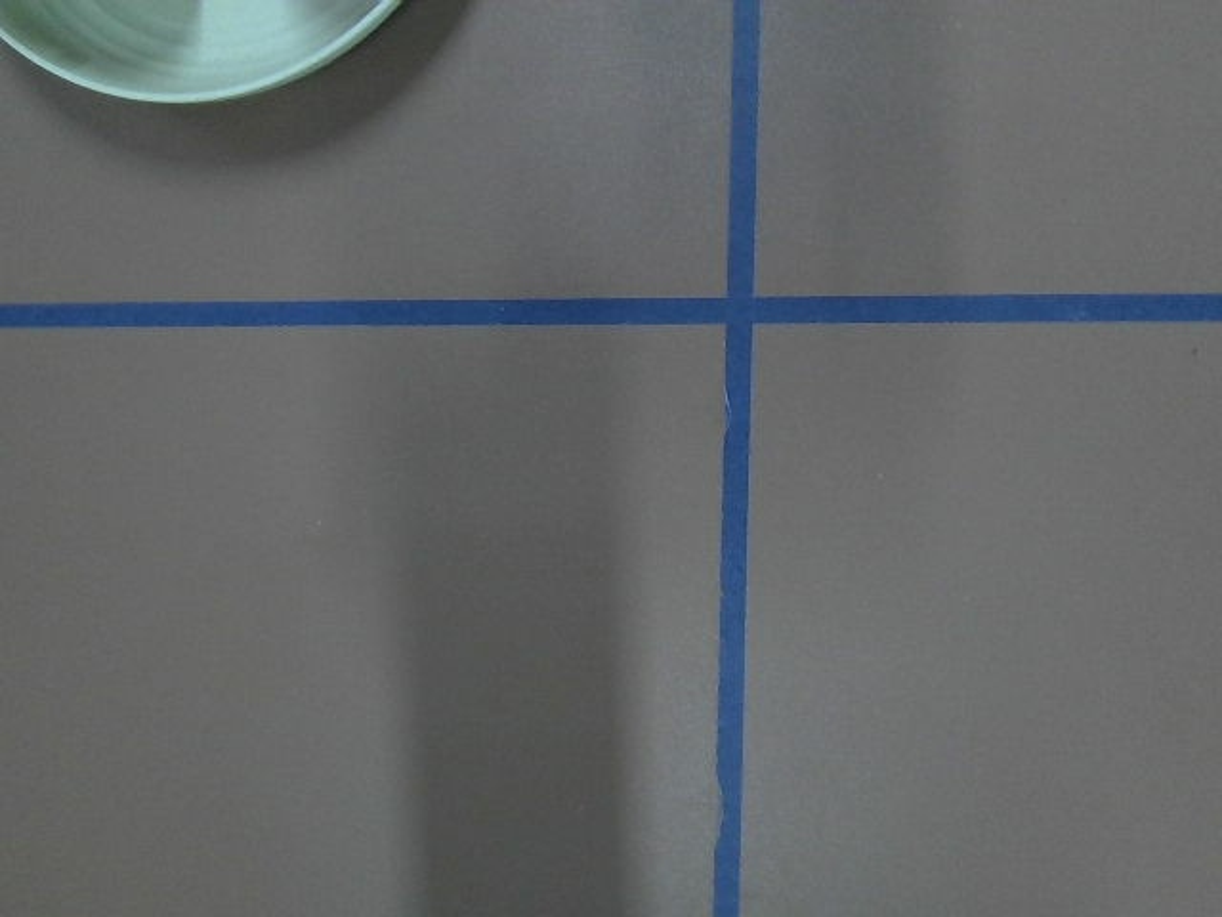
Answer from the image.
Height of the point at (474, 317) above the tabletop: 0.0 inches
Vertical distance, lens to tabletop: 13.5 inches
